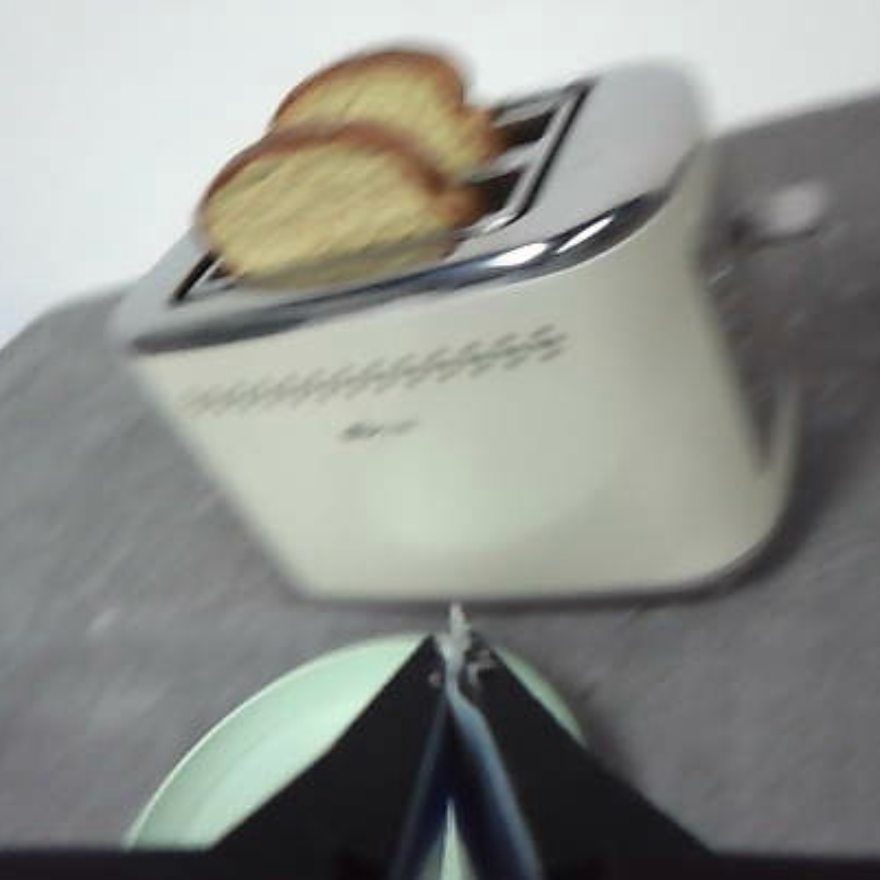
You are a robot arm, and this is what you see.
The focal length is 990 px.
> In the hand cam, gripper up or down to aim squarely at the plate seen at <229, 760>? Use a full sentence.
Seen from the hand camera, aiming at the plate seen at <229, 760> calls for a shift down.
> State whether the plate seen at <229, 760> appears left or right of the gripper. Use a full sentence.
Aligning the TCP with the plate seen at <229, 760> requires a shift to the left.
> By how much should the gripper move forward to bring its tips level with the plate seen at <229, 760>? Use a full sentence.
Looking down the gripper's axis, the fingertips are behind the plate seen at <229, 760> by 232 millimetres.
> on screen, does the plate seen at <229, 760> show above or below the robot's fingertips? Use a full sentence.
In the frame, the plate seen at <229, 760> is below the robot's fingertips.
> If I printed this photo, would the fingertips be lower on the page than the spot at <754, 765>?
No.
